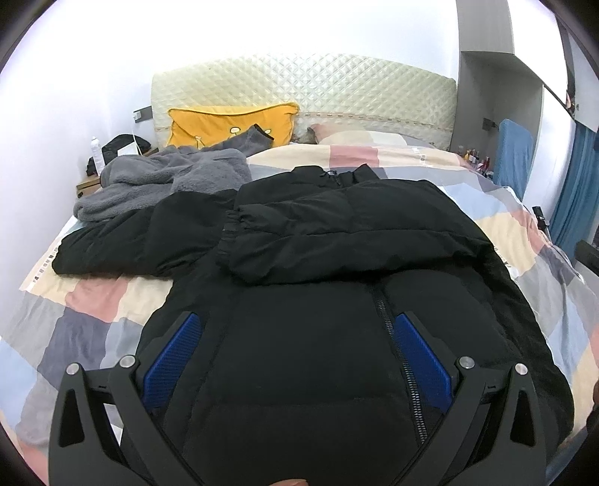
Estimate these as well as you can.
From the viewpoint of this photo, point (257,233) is 30.1 cm away.
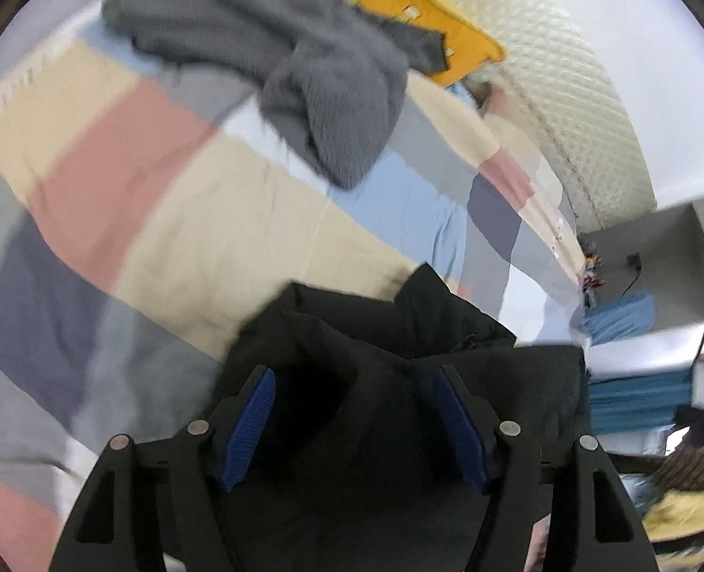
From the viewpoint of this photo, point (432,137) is 53.1 cm away.
